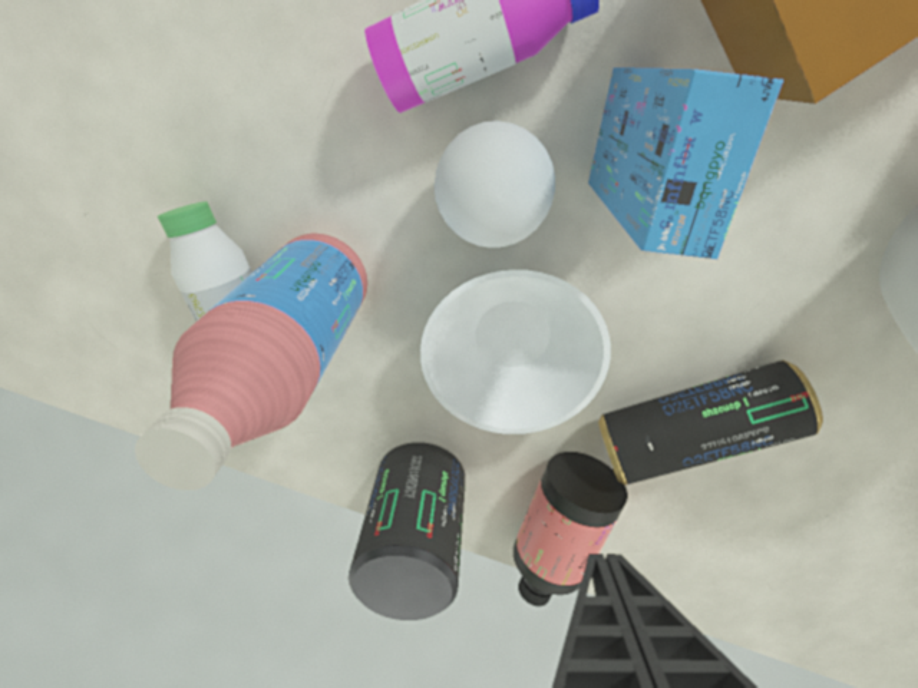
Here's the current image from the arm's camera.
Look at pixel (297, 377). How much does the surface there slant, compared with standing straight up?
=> around 27 degrees
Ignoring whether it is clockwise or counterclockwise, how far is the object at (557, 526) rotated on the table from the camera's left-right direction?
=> around 77 degrees
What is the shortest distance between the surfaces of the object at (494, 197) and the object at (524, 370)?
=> around 1.5 centimetres
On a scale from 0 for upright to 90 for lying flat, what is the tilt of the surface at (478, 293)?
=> around 42 degrees
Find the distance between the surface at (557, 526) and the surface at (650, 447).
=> around 9.0 centimetres
